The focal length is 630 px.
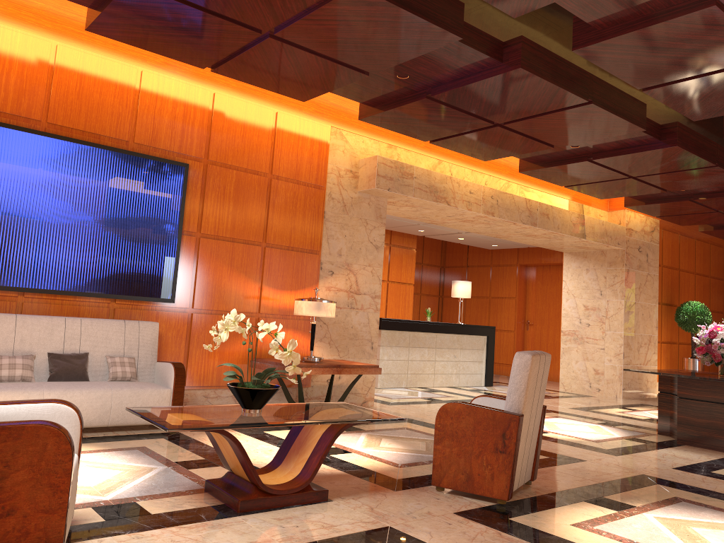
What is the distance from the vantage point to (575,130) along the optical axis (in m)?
6.76

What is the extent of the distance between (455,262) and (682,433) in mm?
10063

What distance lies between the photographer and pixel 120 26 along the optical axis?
5.00 meters

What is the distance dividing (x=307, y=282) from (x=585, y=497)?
408cm

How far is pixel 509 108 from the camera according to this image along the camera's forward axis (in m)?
6.24

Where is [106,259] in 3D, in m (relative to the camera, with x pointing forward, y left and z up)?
(5.97, 2.44, -0.12)

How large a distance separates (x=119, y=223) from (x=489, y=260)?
11.2 m

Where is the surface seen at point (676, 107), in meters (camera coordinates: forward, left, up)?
(5.89, -2.96, 1.31)

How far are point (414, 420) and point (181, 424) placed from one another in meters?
4.33

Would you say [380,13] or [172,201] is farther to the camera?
[172,201]

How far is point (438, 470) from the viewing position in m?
4.13

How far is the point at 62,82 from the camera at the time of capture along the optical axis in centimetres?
584

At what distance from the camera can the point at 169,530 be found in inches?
121

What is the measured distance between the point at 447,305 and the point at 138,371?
11.7 meters

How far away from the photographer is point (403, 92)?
20.6 feet

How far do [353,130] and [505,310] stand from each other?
8563 mm

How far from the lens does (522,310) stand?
1509cm

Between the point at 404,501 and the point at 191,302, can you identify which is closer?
the point at 404,501

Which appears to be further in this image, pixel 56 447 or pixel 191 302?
pixel 191 302

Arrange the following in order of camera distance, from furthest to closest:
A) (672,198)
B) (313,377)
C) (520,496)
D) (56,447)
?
(672,198) > (313,377) > (520,496) > (56,447)

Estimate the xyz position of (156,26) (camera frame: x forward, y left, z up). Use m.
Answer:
(4.95, 1.62, 1.74)

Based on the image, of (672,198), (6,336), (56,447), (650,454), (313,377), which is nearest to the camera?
(56,447)

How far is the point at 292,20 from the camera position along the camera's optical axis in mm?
4750
